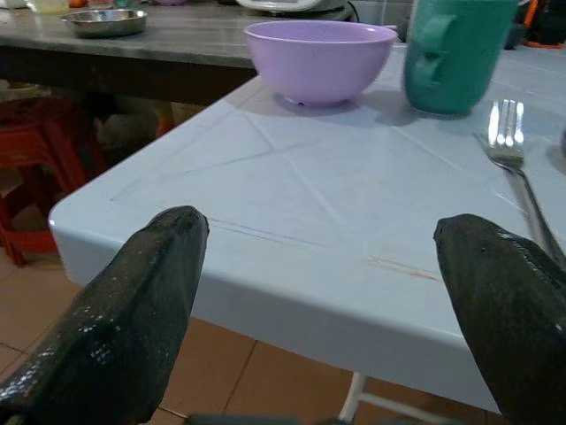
The distance from the camera to pixel (x=495, y=264) is 2.9 inches.
The distance from the camera to pixel (x=532, y=364) is 2.5 inches.
The distance from the camera to pixel (x=375, y=227) is 7.6 inches.
The distance from the camera to pixel (x=493, y=350) is 2.9 inches.
The distance from the camera to pixel (x=212, y=152) is 10.6 inches.
The distance from the camera to pixel (x=229, y=193) is 8.7 inches.
The z-distance from the camera to pixel (x=256, y=215) is 7.9 inches.
